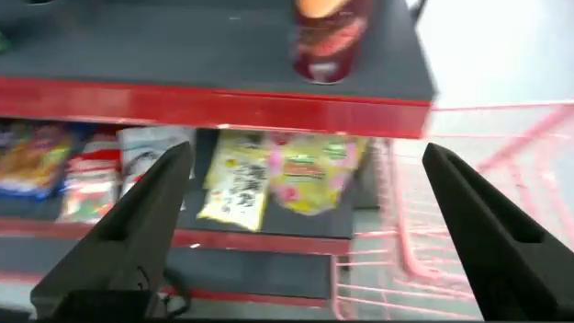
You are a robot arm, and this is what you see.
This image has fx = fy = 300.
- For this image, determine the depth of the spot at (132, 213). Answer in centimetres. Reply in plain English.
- In camera coordinates, the spot at (132, 213) has a depth of 8.6 cm.
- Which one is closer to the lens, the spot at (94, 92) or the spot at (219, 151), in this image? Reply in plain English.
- Of the two, the spot at (94, 92) and the spot at (219, 151), the one nearest the camera is the spot at (94, 92).
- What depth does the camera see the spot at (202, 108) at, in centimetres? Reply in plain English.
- Seen from the camera, the spot at (202, 108) lies at a depth of 29.6 cm.
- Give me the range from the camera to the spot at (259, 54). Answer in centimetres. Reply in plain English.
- The distance from the camera to the spot at (259, 54) is 31.3 cm.
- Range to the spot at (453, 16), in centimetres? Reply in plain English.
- In this image, the depth of the spot at (453, 16) is roughly 197.8 cm.
